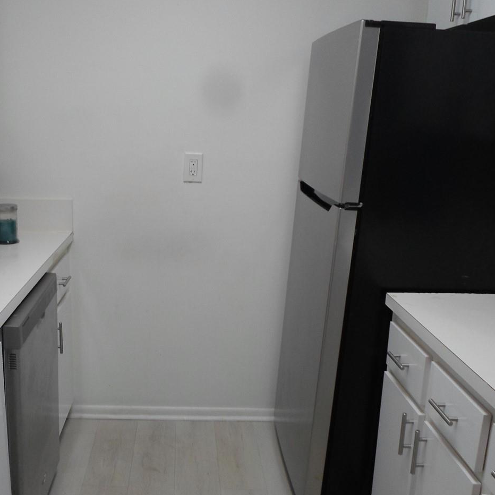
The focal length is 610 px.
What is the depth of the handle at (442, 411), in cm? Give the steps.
Edge pixels: (431, 398), (453, 425)
Actual span ≈ 8.2 cm
Span in the image = √((453 - 431)² + (425 - 398)²) = 35 px
Distance = focal length · actual span / span in the image = 610 · 8.2 / 35 = 142.9 cm
